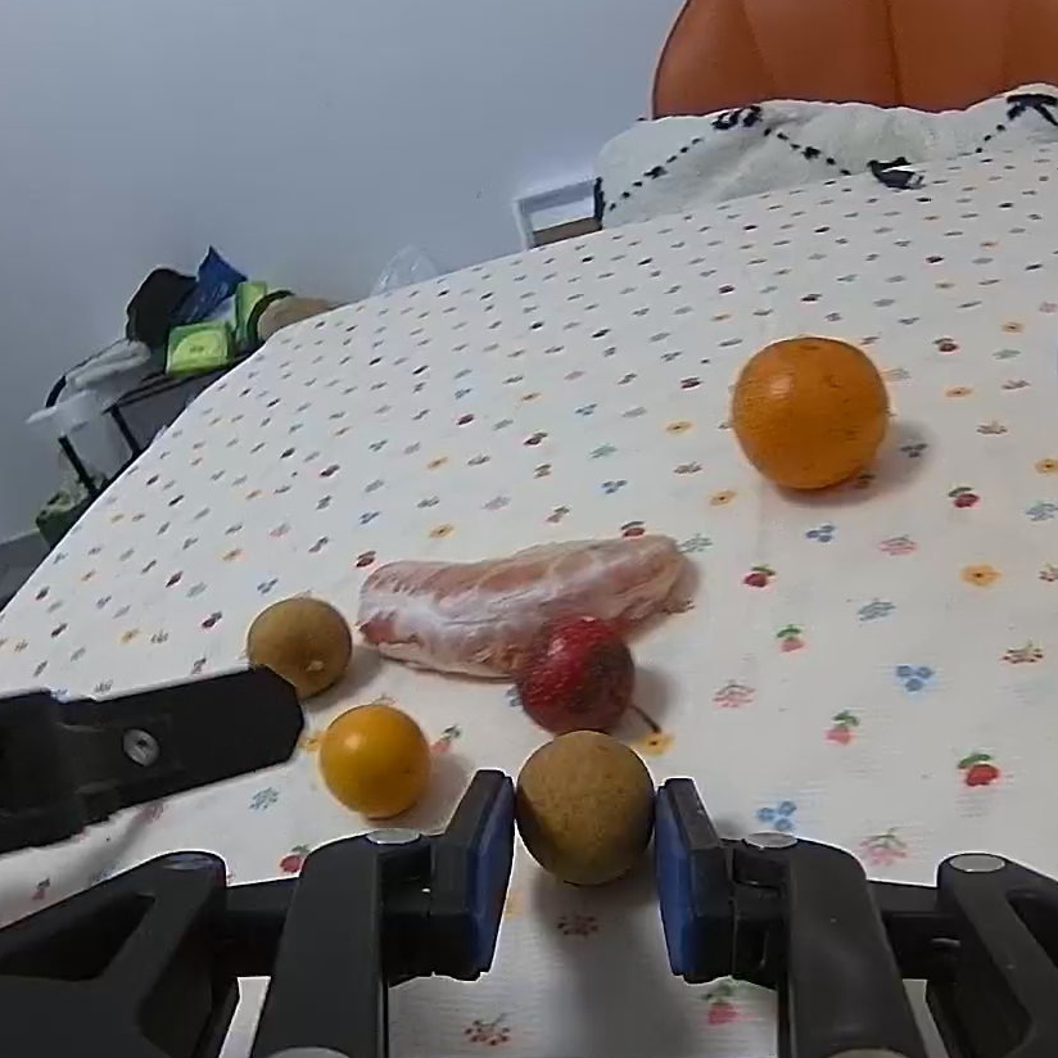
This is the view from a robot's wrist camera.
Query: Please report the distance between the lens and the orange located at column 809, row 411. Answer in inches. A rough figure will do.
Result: I'd estimate 9 inches.
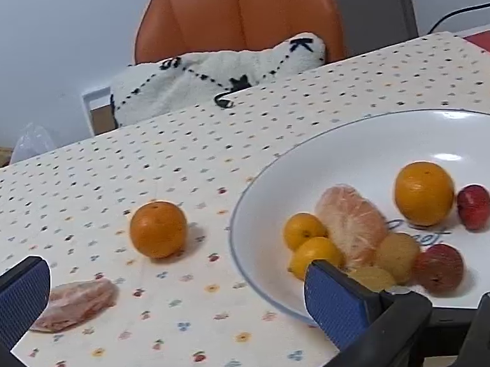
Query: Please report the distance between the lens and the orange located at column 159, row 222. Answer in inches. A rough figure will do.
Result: I'd estimate 13 inches.
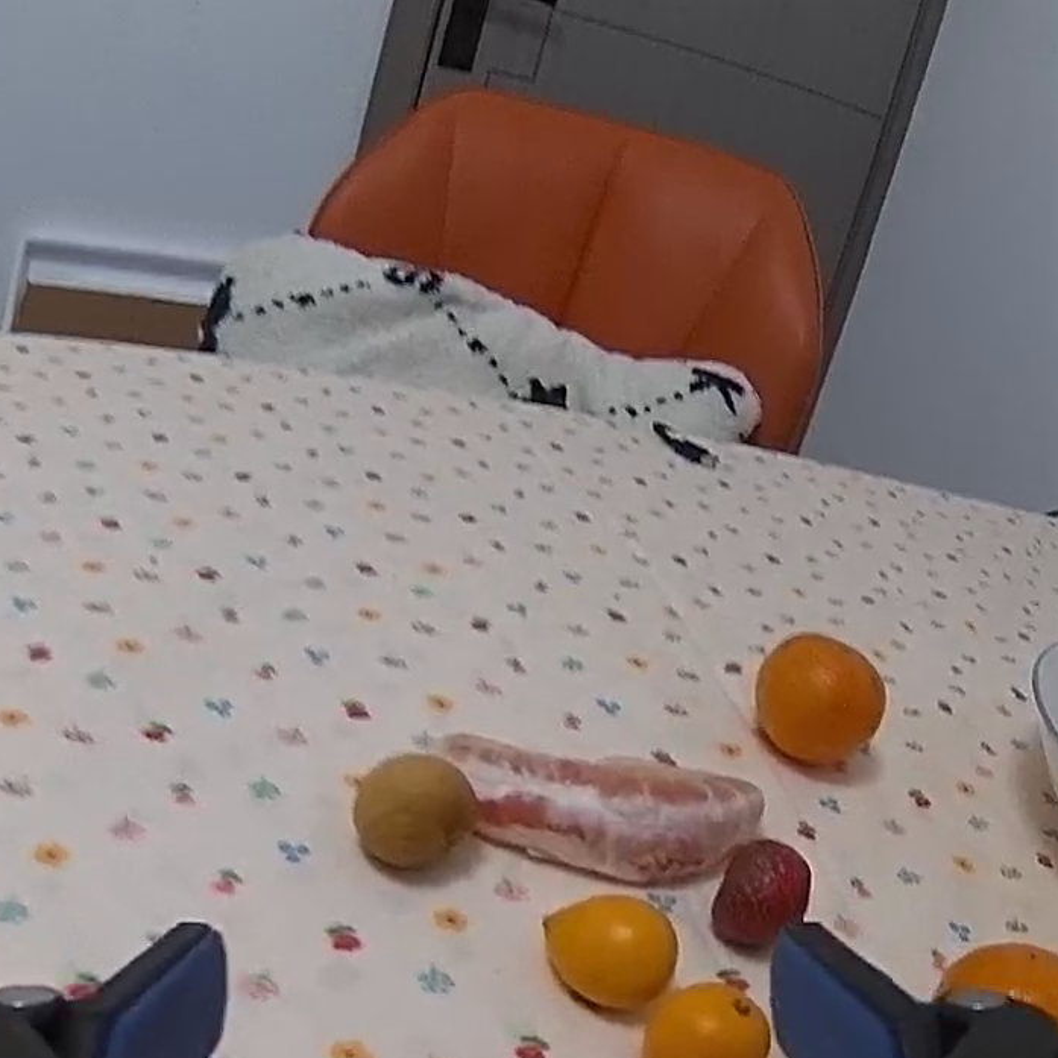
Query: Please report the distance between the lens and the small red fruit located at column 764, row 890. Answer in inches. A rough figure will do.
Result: I'd estimate 10 inches.
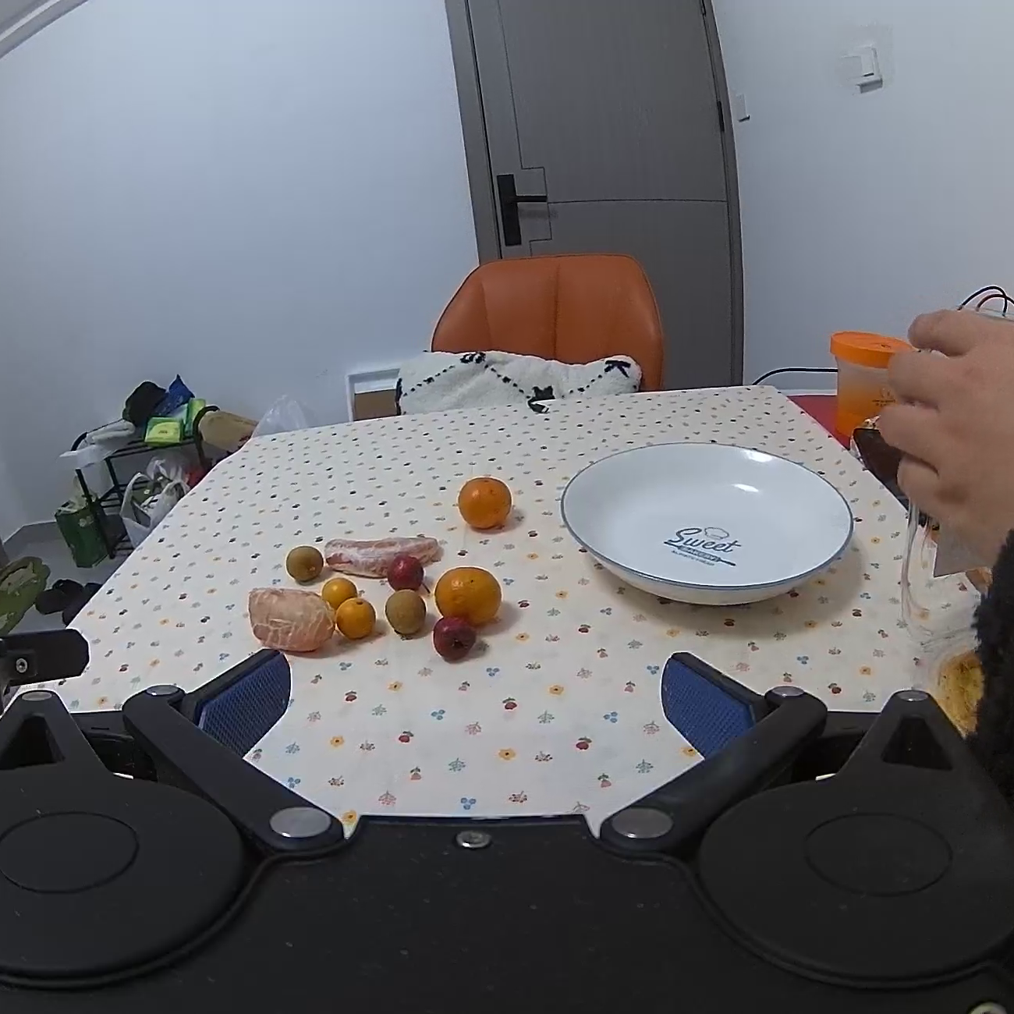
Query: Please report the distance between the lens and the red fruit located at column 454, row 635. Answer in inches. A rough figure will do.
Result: I'd estimate 13 inches.
